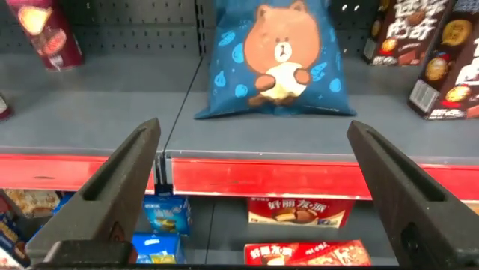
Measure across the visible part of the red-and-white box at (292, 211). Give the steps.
Actual size ≈ 24.1 cm
Edges: (248, 210), (349, 214)
Size in the image = √((349 − 248)² + (214 − 210)²) = 101 px
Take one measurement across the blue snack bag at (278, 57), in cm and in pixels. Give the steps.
Actual size ≈ 14.0 cm
Edges: (212, 59), (340, 56)
Size in the image = √((340 − 212)² + (59 − 56)²) = 128 px
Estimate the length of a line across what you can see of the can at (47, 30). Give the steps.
Actual size ≈ 6.6 cm
Edges: (31, 40), (66, 19)
Size in the image = √((66 − 31)² + (40 − 19)²) = 41 px
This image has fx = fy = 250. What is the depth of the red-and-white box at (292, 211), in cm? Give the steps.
Depth = focal length × actual size ÷ size in the image = 250 × 24.1 ÷ 101 = 59.7 cm
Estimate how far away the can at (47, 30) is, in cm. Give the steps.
Depth = focal length × actual size ÷ size in the image = 250 × 6.6 ÷ 41 = 40.2 cm
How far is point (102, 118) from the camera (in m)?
0.311
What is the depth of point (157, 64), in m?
0.431
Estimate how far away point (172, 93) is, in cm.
35.1
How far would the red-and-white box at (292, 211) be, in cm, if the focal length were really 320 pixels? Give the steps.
Depth = focal length × actual size ÷ size in the image = 320 × 24.1 ÷ 101 = 76.4 cm
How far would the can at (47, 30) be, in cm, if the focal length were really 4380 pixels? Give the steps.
Depth = focal length × actual size ÷ size in the image = 4380 × 6.6 ÷ 41 = 705.1 cm
